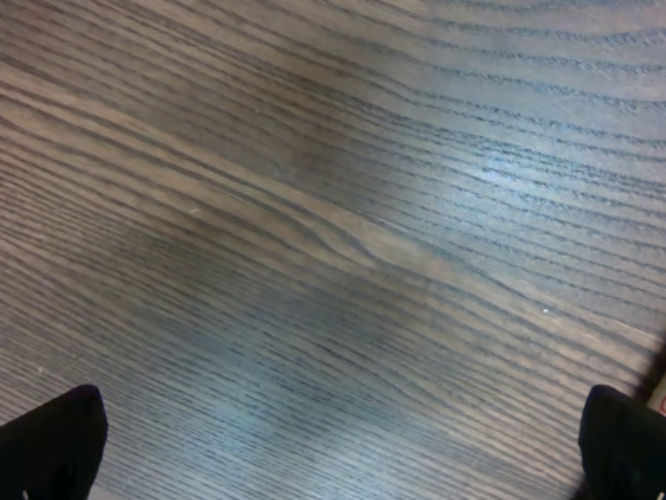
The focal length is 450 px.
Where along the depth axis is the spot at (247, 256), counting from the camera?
Approximately 184 millimetres
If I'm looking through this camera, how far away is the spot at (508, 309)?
Approximately 179 millimetres
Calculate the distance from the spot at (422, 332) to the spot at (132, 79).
Approximately 153 millimetres
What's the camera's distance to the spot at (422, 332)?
Approximately 183 millimetres
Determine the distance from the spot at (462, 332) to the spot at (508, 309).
Approximately 20 millimetres
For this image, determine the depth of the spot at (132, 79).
Approximately 177 millimetres
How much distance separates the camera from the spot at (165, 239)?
Approximately 185 millimetres
